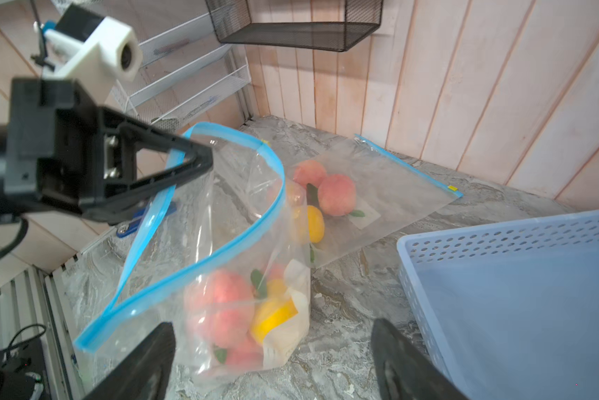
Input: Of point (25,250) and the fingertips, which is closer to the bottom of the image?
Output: The fingertips
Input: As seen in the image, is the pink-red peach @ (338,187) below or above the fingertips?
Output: Above
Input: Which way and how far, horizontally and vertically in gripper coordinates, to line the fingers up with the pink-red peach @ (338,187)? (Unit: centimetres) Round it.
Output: Right 13 centimetres and down 9 centimetres
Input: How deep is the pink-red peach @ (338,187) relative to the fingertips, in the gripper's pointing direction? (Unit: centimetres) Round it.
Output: 35 centimetres
